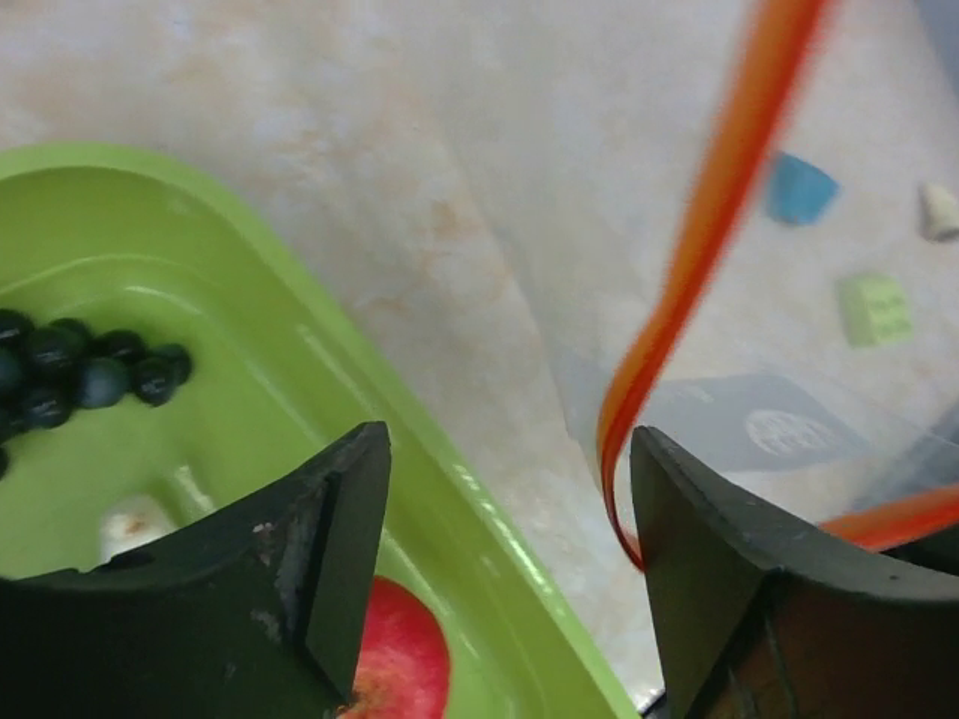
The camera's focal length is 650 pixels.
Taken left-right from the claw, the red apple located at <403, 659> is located 3.7 centimetres to the left.
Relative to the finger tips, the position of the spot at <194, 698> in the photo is lower.
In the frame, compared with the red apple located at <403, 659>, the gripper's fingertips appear higher.
